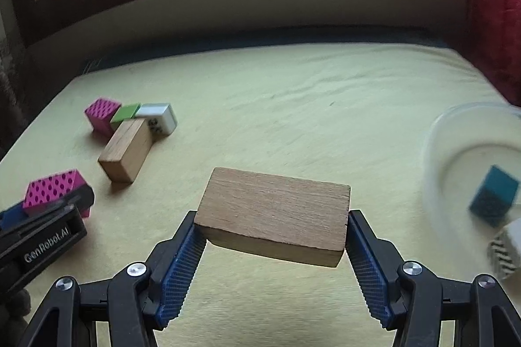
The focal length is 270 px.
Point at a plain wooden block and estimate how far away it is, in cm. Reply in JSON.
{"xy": [256, 213], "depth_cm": 10.0}
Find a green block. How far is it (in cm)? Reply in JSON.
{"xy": [124, 112], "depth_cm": 26.0}
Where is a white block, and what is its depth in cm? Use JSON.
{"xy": [161, 118], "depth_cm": 25.4}
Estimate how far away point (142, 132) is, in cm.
23.9
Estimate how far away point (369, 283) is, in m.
0.078
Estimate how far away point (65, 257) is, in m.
0.158
